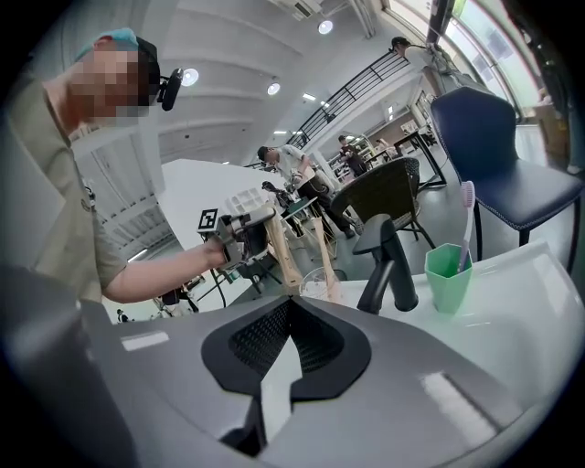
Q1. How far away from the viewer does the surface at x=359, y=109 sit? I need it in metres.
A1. 3.602 metres

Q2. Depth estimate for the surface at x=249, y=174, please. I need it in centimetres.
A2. 410.9 centimetres

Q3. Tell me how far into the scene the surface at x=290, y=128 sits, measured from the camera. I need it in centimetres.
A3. 524.1 centimetres

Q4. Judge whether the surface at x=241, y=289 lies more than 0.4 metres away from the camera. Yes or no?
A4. yes

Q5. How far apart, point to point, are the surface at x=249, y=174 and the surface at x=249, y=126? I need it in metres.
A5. 2.917 metres

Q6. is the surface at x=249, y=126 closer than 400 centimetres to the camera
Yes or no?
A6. no

